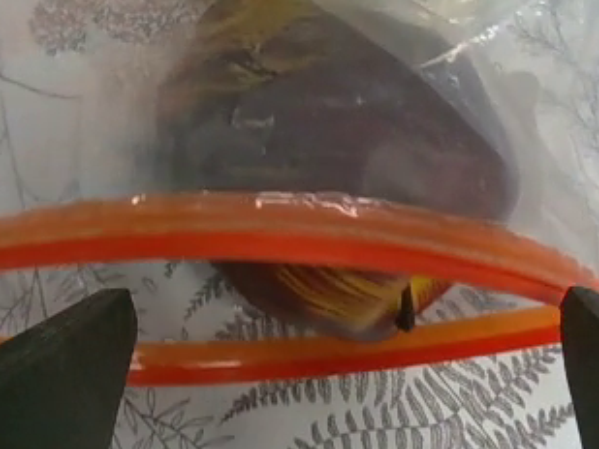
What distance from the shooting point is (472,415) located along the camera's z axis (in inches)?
8.80

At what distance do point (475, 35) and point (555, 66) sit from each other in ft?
0.095

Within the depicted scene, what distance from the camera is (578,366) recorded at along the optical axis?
0.135 metres

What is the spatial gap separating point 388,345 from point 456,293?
2.6 centimetres

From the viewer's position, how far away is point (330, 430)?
0.717ft

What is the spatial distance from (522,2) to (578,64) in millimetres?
26

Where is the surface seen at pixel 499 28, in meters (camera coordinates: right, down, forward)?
(0.060, -0.059, 0.223)

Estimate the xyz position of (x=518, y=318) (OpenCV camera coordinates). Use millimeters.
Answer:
(66, 28, 225)

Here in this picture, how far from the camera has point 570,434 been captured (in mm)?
227

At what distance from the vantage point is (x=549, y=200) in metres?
0.224

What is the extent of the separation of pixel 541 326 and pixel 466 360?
2.5 centimetres

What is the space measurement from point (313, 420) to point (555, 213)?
0.094 meters

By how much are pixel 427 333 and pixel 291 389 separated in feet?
0.139

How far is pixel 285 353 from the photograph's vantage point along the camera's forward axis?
8.53 inches

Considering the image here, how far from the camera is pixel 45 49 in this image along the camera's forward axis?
210mm

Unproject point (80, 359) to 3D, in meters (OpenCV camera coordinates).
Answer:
(-0.034, 0.021, 0.123)

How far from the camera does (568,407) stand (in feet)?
0.746

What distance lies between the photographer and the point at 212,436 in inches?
8.44
